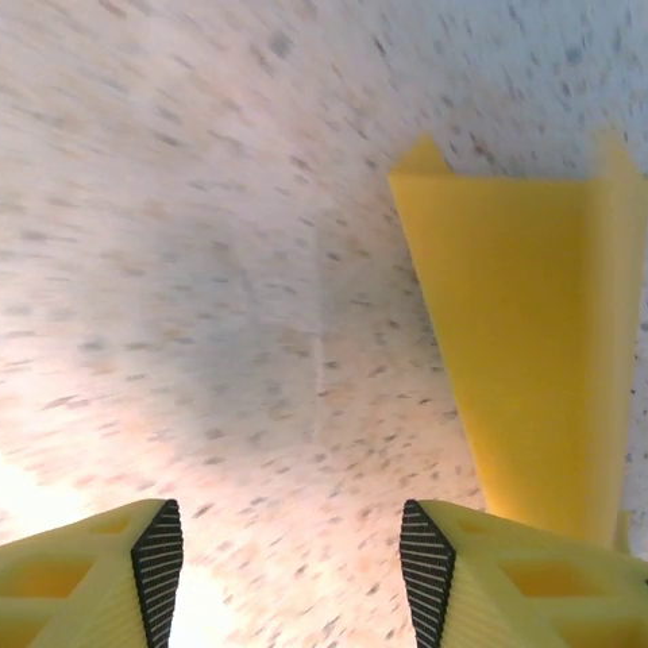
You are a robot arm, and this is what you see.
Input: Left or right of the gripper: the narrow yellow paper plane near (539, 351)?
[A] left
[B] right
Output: B
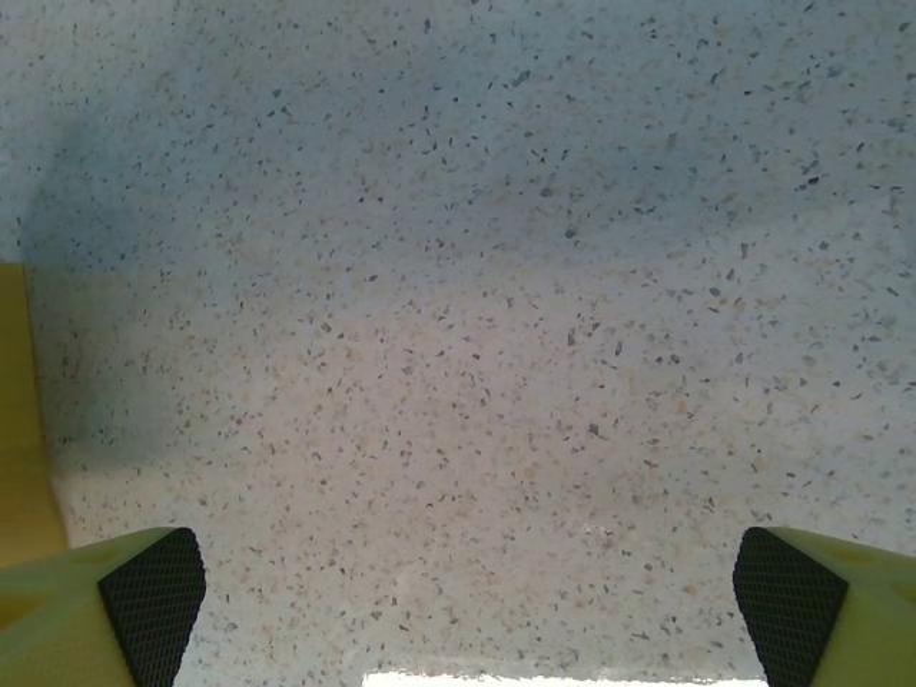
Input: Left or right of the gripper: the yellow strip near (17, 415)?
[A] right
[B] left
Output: B
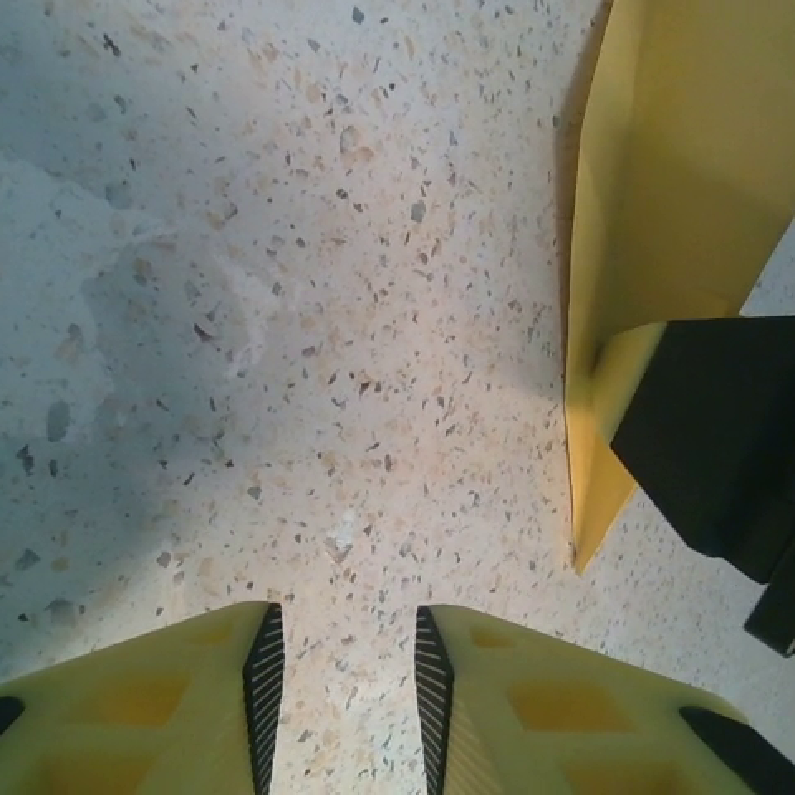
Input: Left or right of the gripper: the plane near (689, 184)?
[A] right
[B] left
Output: A
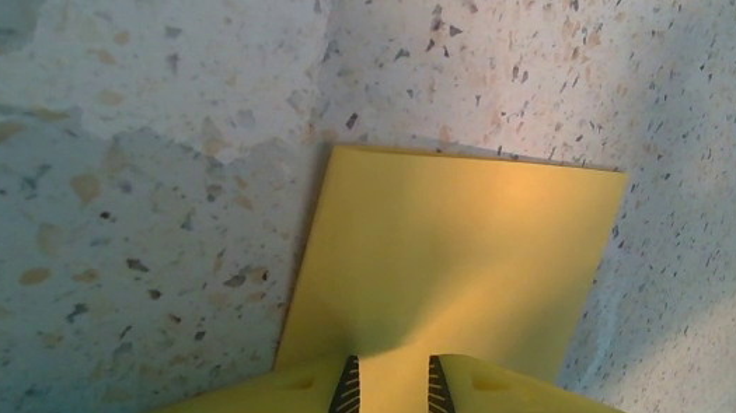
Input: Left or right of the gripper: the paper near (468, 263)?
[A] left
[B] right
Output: B
